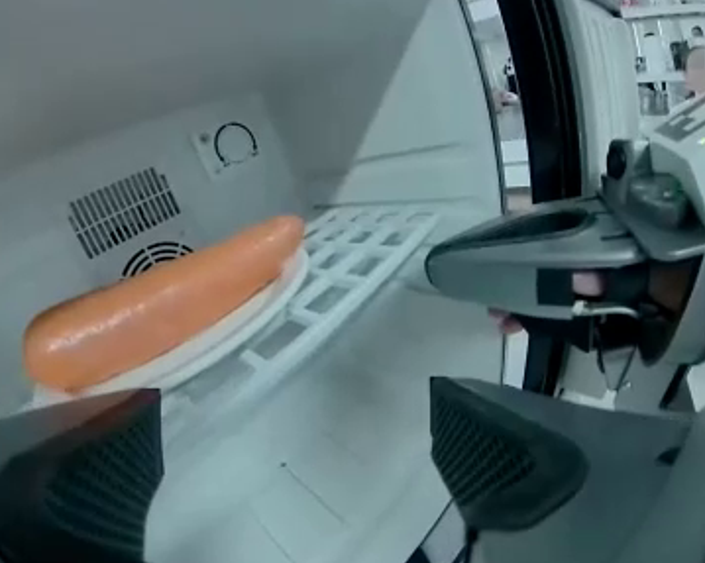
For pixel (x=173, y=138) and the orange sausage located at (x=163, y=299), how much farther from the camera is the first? 3 inches
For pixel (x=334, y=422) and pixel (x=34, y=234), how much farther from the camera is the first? 9 inches
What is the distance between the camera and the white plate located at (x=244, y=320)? 5 inches
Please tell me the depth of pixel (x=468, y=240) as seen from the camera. 6 inches
